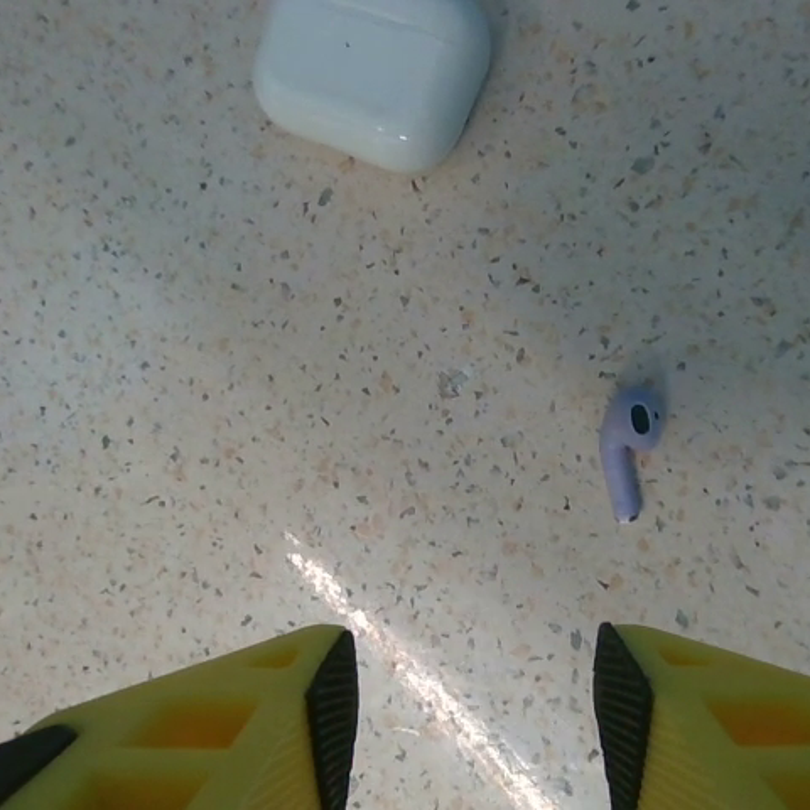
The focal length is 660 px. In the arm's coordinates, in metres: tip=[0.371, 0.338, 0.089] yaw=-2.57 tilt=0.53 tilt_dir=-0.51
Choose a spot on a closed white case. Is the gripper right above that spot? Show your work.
Closed white case: at (375, 68)
Going straight down, the gripper lands at: (556, 549)
Offset right in the picture ≈ -0.038 m
Offset up in the picture ≈ 0.118 m
Picture right, in the arm's axes = (cos(yaw), sin(yaw)) = (cos(-2.57), sin(-2.57)) = (-0.841, -0.541)
Picture up, in the arm's axes = (-sin(yaw), cos(yaw)) = (0.541, -0.841)
Move = offset right · picture right + offset up · picture up = -0.038 · (-0.841, -0.541) + 0.118 · (0.541, -0.841) = (0.096, -0.079) m
Target = tip + move = (0.371, 0.338) + (0.096, -0.079) = (0.467, 0.259) m
Distance to move = √(0.096² + (-0.079)²) = 0.124 m
Lined up (within 0.02 m)? 0.124 ≥ 0.02, so no
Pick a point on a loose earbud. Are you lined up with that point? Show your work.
Loose earbud: at (628, 453)
Going straight down, the gripper lands at: (556, 549)
Offset right in the picture ≈ 0.018 m
Offset up in the picture ≈ 0.025 m
Picture right, in the arm's axes = (cos(yaw), sin(yaw)) = (cos(-2.57), sin(-2.57)) = (-0.841, -0.541)
Picture up, in the arm's axes = (-sin(yaw), cos(yaw)) = (0.541, -0.841)
Move = offset right · picture right + offset up · picture up = 0.018 · (-0.841, -0.541) + 0.025 · (0.541, -0.841) = (-0.002, -0.031) m
Target = tip + move = (0.371, 0.338) + (-0.002, -0.031) = (0.369, 0.307) m
Distance to move = √((-0.002)² + (-0.031)²) = 0.031 m
Lined up (within 0.02 m)? 0.031 ≥ 0.02, so no
